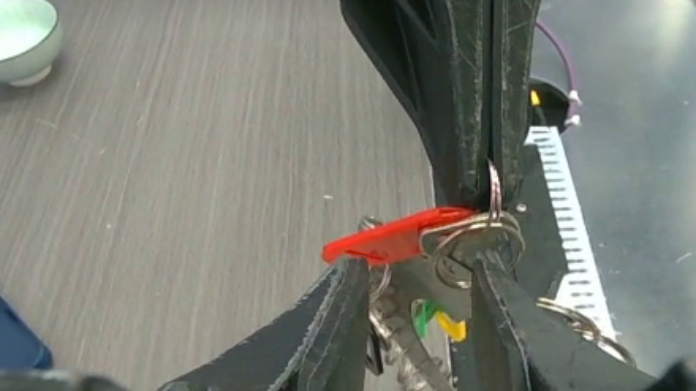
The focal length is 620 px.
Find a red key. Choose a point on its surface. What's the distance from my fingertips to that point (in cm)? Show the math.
Where the fingertips would meet: at (417, 271), depth ≈ 14.9 cm
Red key: at (391, 238), depth ≈ 15.4 cm
Forward = object depth - fingertip depth = 15.4 - 14.9 = 0.5 cm
Right of the fingertips ≈ -0.7 cm
Down from the fingertips ≈ -0.8 cm
Straight-line distance = √(forward² + right² + down²) = √(0.5² + (-0.7)² + (-0.8)²) = 1.2 cm
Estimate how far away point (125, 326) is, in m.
0.480
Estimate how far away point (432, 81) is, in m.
0.147
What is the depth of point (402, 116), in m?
0.628
